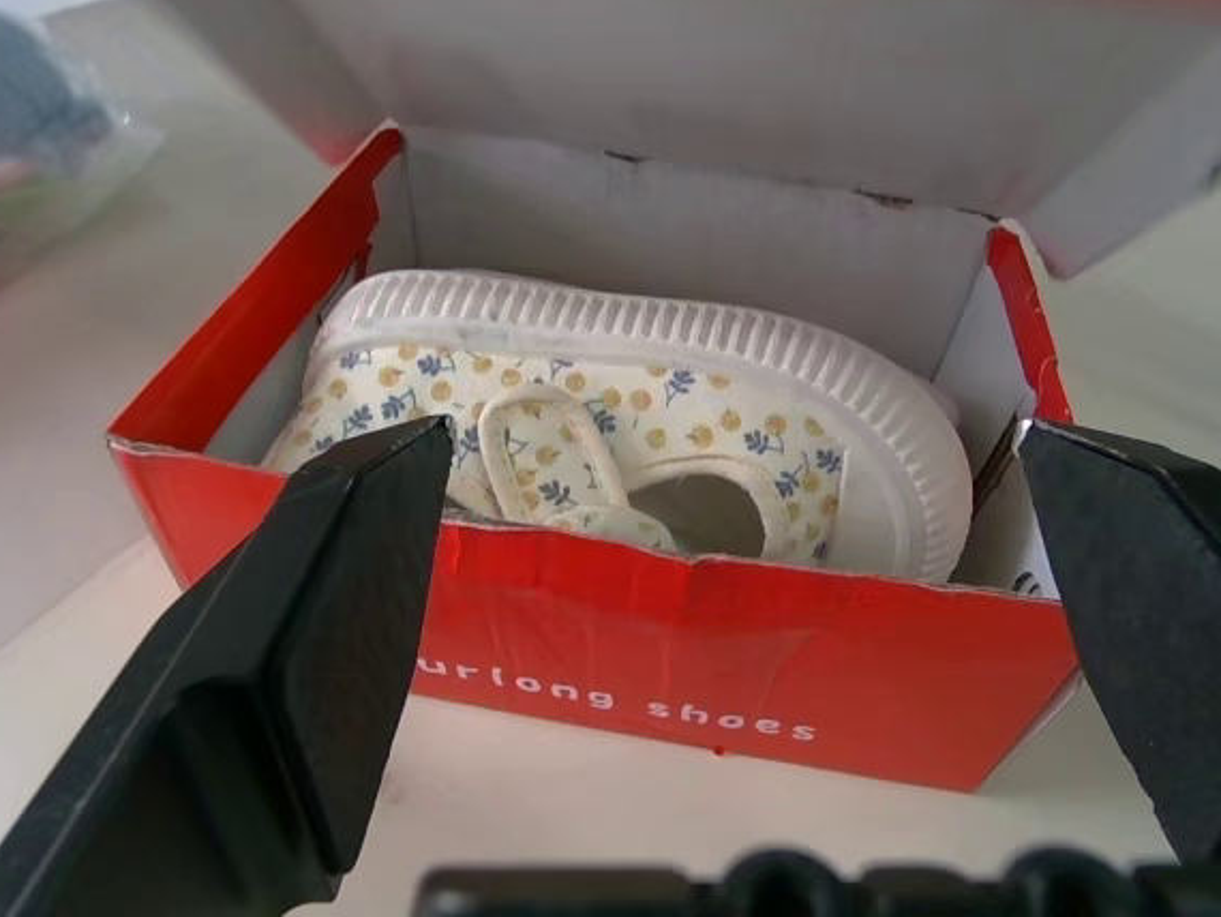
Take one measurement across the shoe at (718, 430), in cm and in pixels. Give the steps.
True size ≈ 16.1 cm
Edge pixels: (306, 374), (964, 464)
Apparent size = √((964 - 306)² + (464 - 374)²) = 664 px
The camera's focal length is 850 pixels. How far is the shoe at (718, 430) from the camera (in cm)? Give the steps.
Distance = focal length × true size / apparent size = 850 × 16.1 / 664 = 20.6 cm
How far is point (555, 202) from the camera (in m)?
0.254
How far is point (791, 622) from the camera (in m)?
0.153
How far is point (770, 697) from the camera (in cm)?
17.6
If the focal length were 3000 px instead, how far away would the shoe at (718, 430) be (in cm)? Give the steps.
Distance = focal length × true size / apparent size = 3000 × 16.1 / 664 = 72.7 cm
